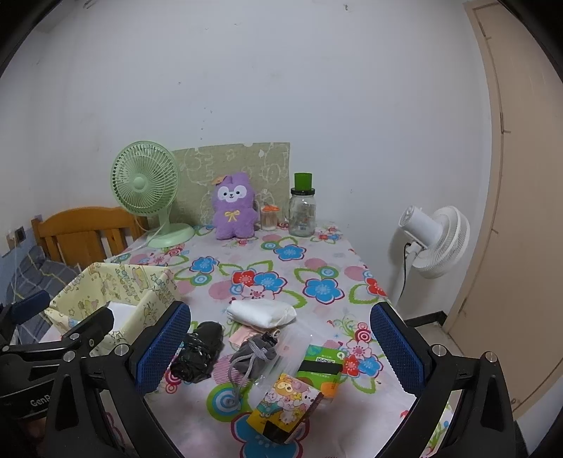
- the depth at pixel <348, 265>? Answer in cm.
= 49.8
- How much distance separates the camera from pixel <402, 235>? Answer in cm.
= 83.4
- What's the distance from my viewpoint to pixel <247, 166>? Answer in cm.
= 70.5
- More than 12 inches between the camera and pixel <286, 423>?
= nope
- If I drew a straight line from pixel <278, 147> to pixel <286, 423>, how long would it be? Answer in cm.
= 72.2
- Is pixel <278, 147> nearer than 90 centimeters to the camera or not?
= yep
